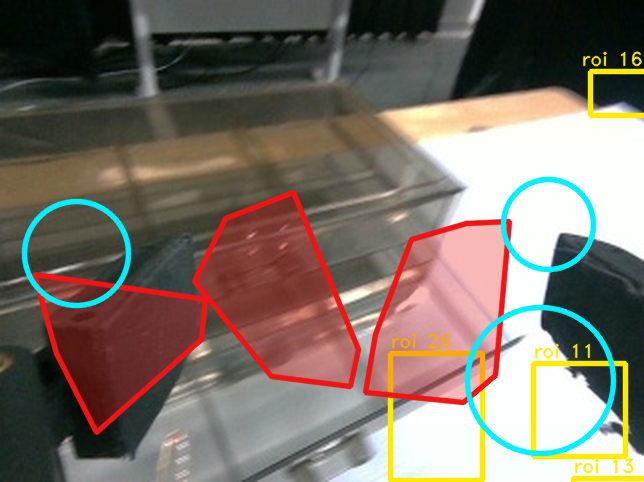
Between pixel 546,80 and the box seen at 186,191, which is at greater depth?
pixel 546,80
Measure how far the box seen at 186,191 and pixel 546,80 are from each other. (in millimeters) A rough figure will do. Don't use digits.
one thousand two hundred eighty-eight millimetres
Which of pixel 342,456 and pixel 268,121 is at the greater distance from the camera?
pixel 268,121
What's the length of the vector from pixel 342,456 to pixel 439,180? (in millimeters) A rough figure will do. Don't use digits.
one hundred forty-five millimetres
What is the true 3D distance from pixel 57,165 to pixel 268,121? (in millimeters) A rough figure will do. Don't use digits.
one hundred twenty-five millimetres
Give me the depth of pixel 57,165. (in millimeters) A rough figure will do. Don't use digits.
two hundred thirty-eight millimetres
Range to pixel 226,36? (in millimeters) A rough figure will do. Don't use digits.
two thousand four millimetres
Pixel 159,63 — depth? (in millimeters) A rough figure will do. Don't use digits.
one thousand eight hundred thirty millimetres
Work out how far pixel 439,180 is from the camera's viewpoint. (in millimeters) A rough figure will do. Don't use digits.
two hundred thirty-four millimetres
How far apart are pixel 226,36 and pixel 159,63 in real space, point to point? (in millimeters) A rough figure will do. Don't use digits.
three hundred fifty-two millimetres
